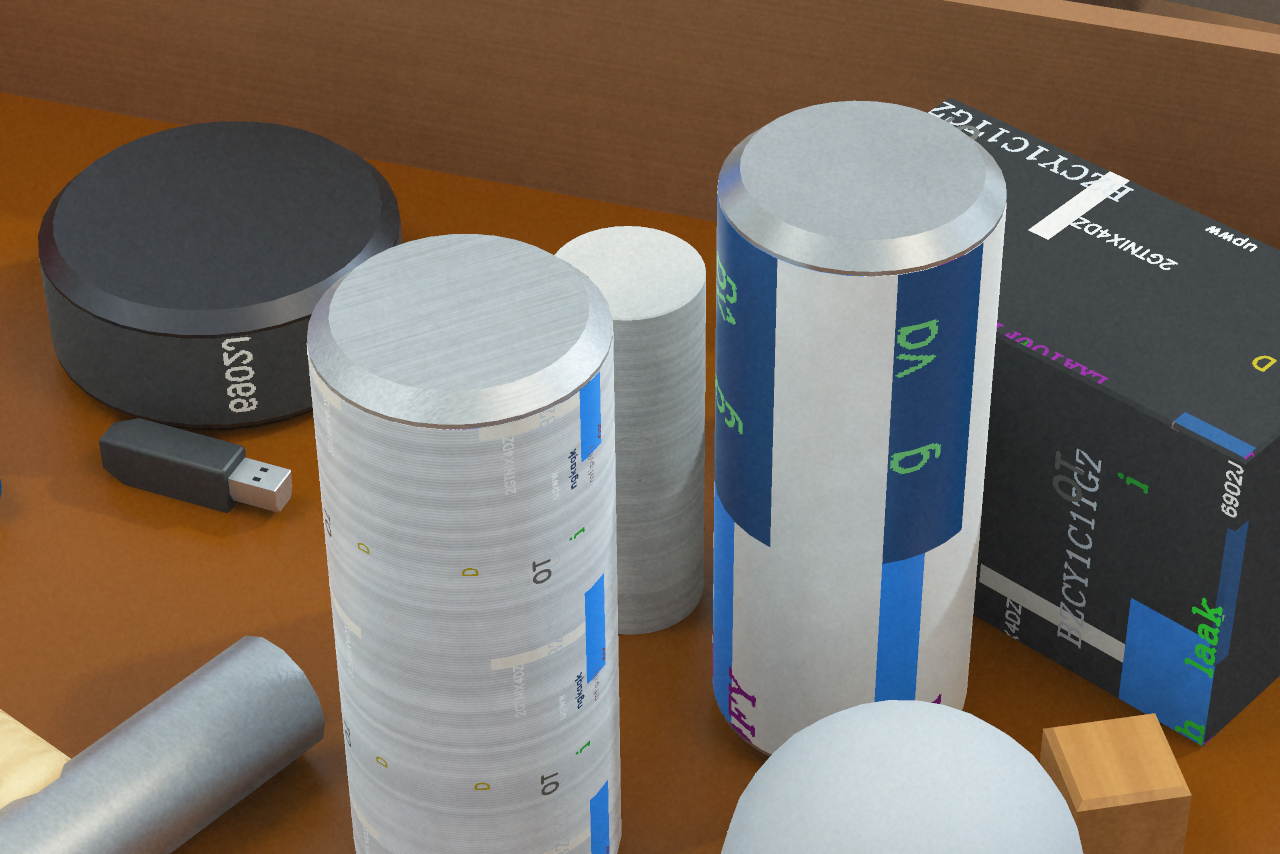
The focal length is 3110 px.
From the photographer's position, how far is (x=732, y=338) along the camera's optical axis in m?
0.578

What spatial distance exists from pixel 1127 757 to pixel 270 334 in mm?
221

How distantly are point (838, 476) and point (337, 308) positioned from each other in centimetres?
10.4

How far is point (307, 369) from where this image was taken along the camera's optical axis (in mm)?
715

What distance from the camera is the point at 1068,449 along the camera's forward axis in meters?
0.624

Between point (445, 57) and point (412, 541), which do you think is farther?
point (445, 57)

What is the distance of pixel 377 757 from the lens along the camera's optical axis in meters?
0.578

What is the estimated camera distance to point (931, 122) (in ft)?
1.902

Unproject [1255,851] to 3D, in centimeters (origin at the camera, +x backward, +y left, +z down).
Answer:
(-61.8, -12.2, 8.4)

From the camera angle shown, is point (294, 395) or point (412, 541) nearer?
point (412, 541)

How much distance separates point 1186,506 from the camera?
609 mm

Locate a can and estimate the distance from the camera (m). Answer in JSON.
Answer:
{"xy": [850, 412], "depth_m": 0.571}

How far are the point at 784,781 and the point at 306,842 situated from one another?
11.7 centimetres

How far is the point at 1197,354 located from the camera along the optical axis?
2.025 feet

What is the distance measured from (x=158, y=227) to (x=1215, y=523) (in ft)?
0.864

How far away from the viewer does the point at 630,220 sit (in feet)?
2.583

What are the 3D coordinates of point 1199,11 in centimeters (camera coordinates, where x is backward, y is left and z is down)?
(-85.7, -15.4, -11.5)

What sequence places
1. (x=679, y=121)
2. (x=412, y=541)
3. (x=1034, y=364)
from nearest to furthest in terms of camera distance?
(x=412, y=541) → (x=1034, y=364) → (x=679, y=121)
